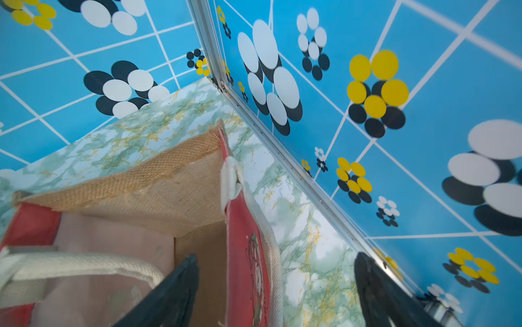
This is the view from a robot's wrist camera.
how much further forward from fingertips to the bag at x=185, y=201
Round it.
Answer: 14 centimeters
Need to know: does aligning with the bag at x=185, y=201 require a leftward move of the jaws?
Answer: yes
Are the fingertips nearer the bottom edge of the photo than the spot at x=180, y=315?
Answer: no
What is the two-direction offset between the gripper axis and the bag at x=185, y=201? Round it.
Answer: left: 12 centimeters, down: 7 centimeters
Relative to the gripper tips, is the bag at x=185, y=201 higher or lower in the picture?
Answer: higher
